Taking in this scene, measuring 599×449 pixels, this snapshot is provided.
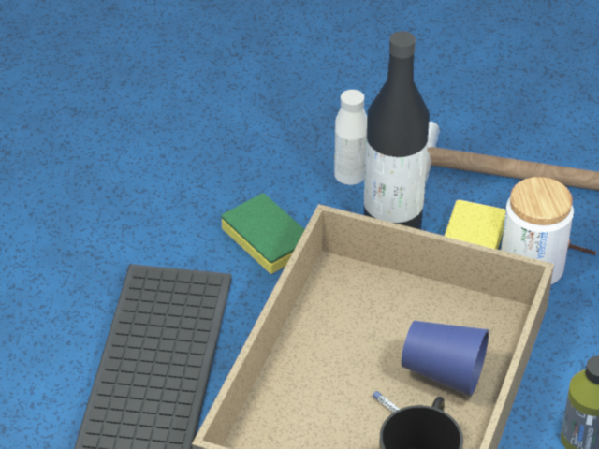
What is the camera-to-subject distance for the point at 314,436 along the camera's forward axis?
5.894ft

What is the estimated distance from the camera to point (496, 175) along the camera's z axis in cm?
211.1

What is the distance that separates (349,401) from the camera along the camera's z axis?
6.013ft

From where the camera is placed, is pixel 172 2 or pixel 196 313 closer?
pixel 196 313

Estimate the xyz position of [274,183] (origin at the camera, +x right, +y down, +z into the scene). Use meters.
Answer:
(-0.033, -0.054, 2.105)

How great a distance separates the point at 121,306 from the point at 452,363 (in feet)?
1.368

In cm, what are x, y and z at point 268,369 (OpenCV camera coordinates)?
(-3.7, 17.2, 186.8)

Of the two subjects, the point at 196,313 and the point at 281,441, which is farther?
the point at 196,313

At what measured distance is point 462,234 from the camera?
197.9 centimetres

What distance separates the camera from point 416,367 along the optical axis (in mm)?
1818

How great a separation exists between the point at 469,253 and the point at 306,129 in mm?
369

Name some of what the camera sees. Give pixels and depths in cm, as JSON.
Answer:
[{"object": "jar", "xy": [539, 222], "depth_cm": 188.5}, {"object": "cup", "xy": [446, 354], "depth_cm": 179.7}]

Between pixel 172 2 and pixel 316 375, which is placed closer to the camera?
pixel 316 375

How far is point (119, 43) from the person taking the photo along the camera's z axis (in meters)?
2.324

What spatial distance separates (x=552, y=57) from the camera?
90.50 inches

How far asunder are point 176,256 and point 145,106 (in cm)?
30.4

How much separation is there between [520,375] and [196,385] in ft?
1.239

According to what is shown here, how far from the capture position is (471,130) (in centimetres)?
218.2
